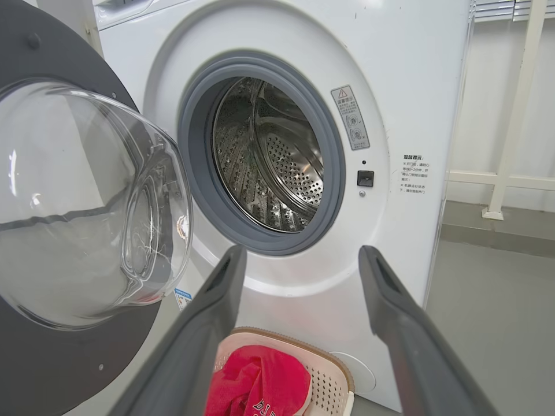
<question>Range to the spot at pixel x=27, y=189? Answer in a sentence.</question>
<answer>Along the camera's viewing axis, the spot at pixel x=27, y=189 is 26.2 centimetres out.</answer>
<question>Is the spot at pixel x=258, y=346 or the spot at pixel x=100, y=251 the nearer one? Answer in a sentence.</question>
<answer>In the depth comparison of the spot at pixel x=258, y=346 and the spot at pixel x=100, y=251, the closer one is the spot at pixel x=100, y=251.</answer>
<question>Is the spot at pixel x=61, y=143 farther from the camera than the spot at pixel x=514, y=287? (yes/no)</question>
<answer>no</answer>
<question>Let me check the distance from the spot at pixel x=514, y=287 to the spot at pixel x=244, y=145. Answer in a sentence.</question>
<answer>Between the spot at pixel x=514, y=287 and the spot at pixel x=244, y=145, the distance is 87.1 centimetres.</answer>
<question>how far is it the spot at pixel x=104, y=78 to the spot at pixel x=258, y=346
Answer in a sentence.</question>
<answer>The distance separating the spot at pixel x=104, y=78 and the spot at pixel x=258, y=346 is roughly 48.8 centimetres.</answer>
